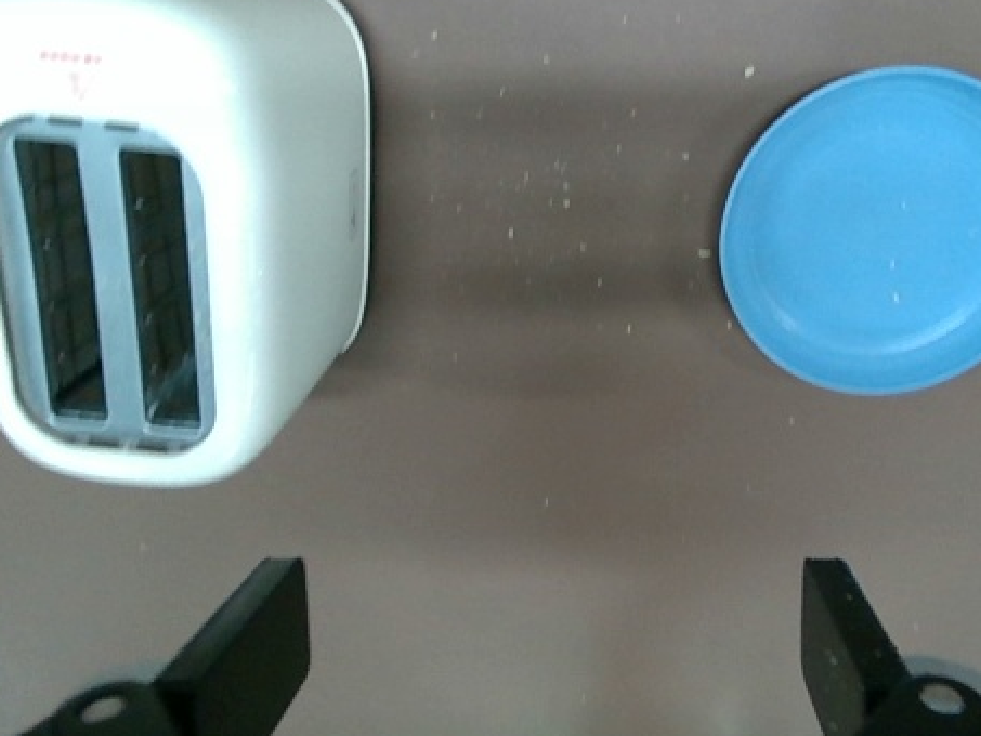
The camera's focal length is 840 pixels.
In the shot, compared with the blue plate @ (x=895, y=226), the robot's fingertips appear lower.
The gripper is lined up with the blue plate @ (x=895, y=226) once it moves 0.18 m to the right and 0.05 m up.
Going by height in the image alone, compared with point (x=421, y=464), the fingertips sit lower.
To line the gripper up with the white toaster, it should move 0.19 m to the left and 0.05 m up.
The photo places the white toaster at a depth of 0.35 m.
